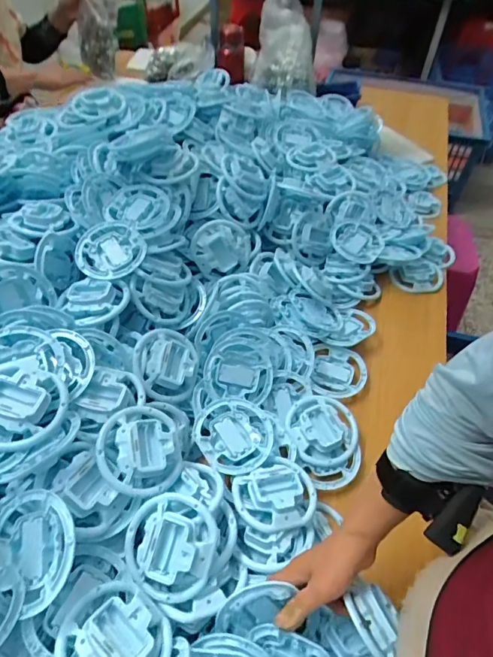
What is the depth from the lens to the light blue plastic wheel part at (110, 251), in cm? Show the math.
Edge pixels: (75, 251), (147, 251)
Physical span parallel to the image plane: about 10.8 cm
Span in pixels = 147 - 75 = 72 px
Focal length: about 430 px
Depth = focal length * physical span / span in pixels = 430 * 10.8 / 72 = 64.5 cm
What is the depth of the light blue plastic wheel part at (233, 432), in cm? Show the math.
Edge pixels: (192, 436), (274, 436)
Physical span parallel to the image plane: about 11.0 cm
Span in pixels = 274 - 192 = 82 px
Depth = focal length * physical span / span in pixels = 430 * 11.0 / 82 = 57.7 cm
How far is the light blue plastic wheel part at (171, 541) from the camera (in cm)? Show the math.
Edge pixels: (171, 492), (171, 604)
Physical span parallel to the image plane: about 11.9 cm
Span in pixels = 604 - 492 = 112 px
Depth = focal length * physical span / span in pixels = 430 * 11.9 / 112 = 45.7 cm
